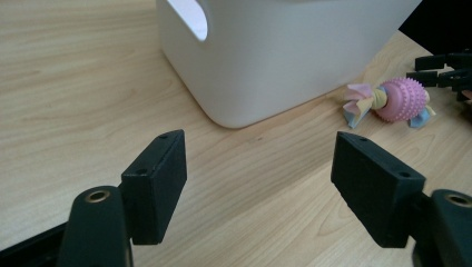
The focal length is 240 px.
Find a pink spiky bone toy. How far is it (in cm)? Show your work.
Position in the image: (397, 100)
Opposite edges: (347, 102), (426, 102)
Span in the image = 426 - 347 = 79 px
True span ~ 9.5 cm
Depth = focal length * true span / span in the image = 240 * 9.5 / 79 = 28.9 cm
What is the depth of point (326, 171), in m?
0.258
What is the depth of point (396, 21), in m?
0.263
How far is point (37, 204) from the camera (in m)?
0.180
